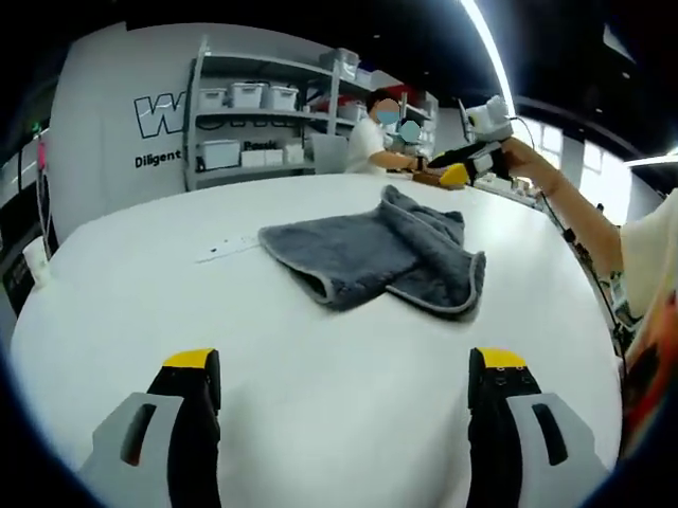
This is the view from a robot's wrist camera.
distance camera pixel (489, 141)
289 mm
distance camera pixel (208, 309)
193 mm
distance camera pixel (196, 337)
159 mm
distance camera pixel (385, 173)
1427 mm
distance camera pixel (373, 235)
340 mm
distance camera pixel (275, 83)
2105 mm
